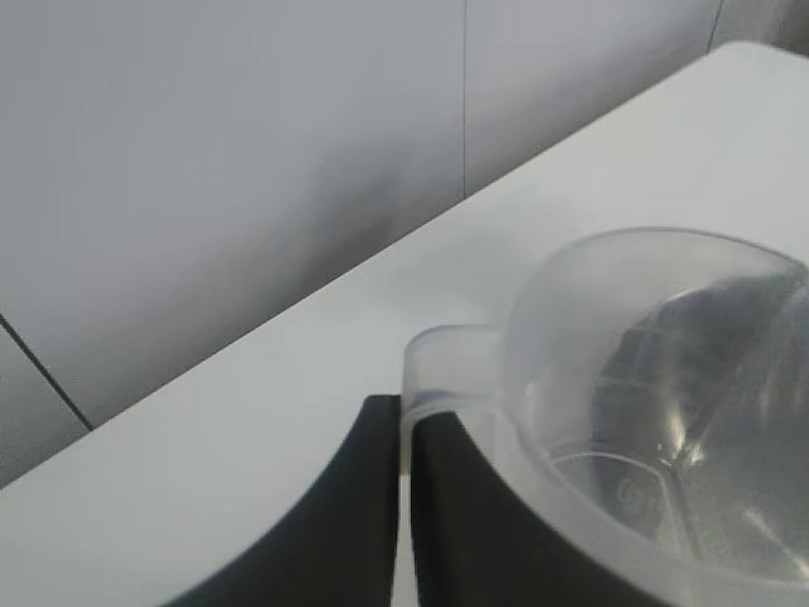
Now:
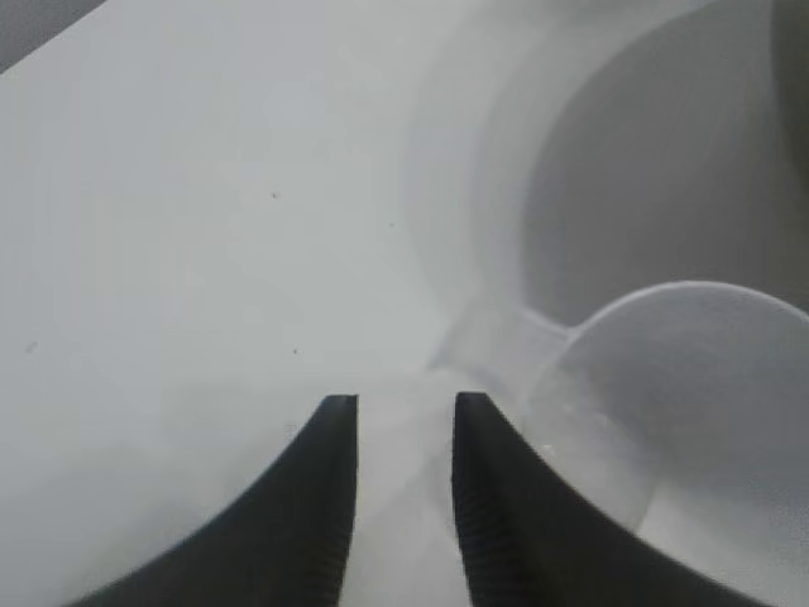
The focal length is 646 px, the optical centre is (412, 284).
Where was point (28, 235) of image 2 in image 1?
[130, 528]
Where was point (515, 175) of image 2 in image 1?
hidden
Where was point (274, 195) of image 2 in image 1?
hidden
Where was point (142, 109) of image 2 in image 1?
[220, 436]
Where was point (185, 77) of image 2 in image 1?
[252, 414]
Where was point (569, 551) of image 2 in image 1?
on the gripper
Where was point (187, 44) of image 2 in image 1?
[257, 390]
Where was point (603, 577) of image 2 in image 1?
on the gripper
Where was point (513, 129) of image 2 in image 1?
hidden
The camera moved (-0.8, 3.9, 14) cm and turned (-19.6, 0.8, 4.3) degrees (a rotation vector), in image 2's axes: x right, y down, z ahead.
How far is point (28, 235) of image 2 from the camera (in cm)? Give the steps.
Match in image 1: (130, 528)
Lens distortion: small
Without the rotation = (130, 528) rotated by (19.6, -0.8, -4.3) degrees = (149, 316)
Parallax in x = 149 - 28 = 121 px
Pixels from centre = 149 - 412 = -263 px
Depth = (focal length * move right - pixels from centre * move ahead) / parallax = (646 * (-0.8) - (-263) * 14) / 121 = (-516.8 - (-3682)) / 121 = 3165.2 / 121 = 26.2 cm
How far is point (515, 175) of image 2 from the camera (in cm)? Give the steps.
Match in image 1: hidden, so can't triangulate
Estimated depth ≈ 25.3 cm
